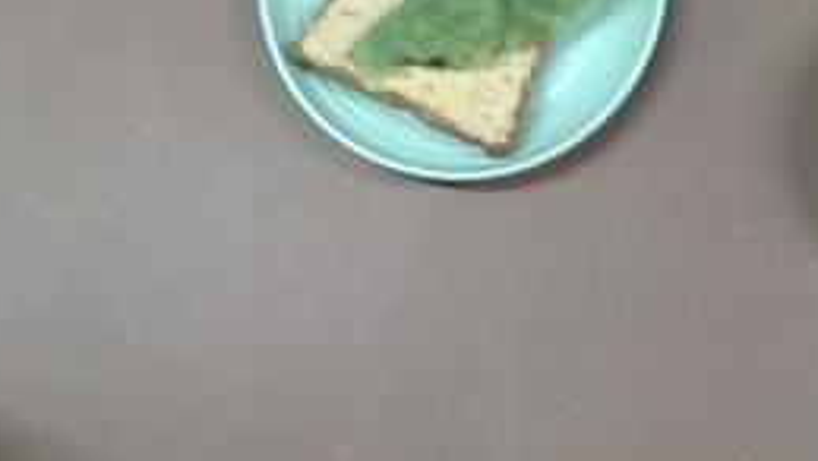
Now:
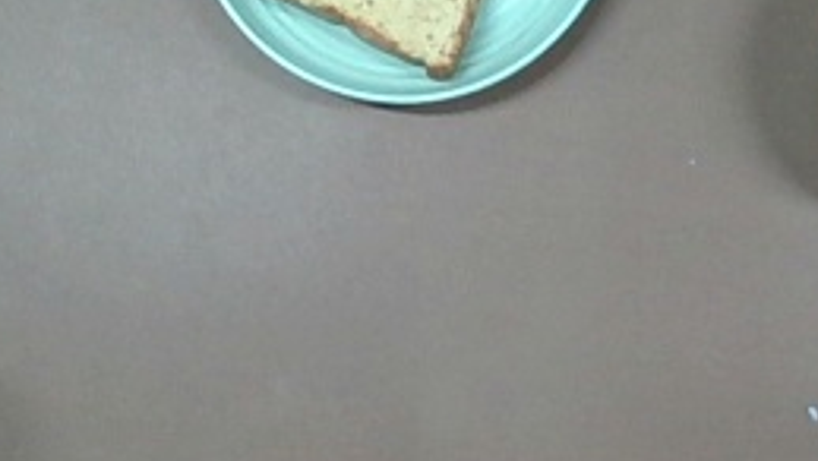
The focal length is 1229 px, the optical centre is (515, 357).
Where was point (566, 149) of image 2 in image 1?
[618, 221]
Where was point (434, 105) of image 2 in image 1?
[492, 181]
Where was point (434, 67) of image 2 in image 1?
[491, 146]
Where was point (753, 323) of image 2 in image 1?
[802, 384]
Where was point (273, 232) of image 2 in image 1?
[338, 304]
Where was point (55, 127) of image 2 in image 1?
[132, 209]
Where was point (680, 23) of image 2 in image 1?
[724, 100]
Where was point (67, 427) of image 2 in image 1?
out of view
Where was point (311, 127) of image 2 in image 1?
[374, 205]
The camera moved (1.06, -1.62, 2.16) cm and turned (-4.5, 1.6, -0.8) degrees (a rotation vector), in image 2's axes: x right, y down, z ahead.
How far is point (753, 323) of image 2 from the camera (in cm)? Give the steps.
In image 1: (802, 384)
Lens distortion: small
Corrected for the turn = (802, 384) rotated by (4.5, -1.6, 0.8) degrees = (767, 291)
Disparity in y = 291 - 323 = -32 px
Pixels from centre = 291 - 357 = -66 px
Depth = (focal length * move down - pixels from centre * move ahead) / disparity = (1229 * (-1.62) - (-66) * 2.16) / (-32) = (-1990.98 - (-142.56)) / (-32) = -1848.42 / (-32) = 57.8 cm
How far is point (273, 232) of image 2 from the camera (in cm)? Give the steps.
In image 1: (338, 304)
Lens distortion: small
Corrected for the turn = (338, 304) rotated by (4.5, -1.6, 0.8) degrees = (303, 204)
Disparity in x = 303 - 273 = 30 px
Pixels from centre = 303 - 515 = -212 px
Depth = (focal length * move right - pixels from centre * move ahead) / disparity = (1229 * 1.06 - (-212) * 2.16) / 30 = (1302.74 - (-457.92)) / 30 = 1760.66 / 30 = 58.7 cm
